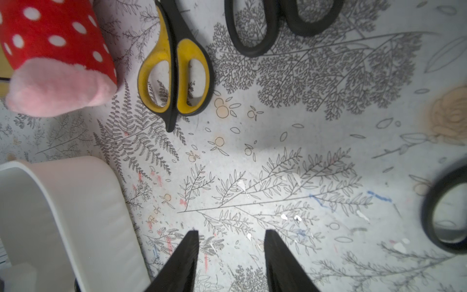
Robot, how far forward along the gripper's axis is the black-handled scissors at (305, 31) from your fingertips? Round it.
Still 6 cm.
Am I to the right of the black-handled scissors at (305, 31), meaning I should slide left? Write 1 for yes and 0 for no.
0
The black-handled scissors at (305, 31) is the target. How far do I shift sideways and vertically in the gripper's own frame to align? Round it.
Shift 4 cm right and 10 cm up.
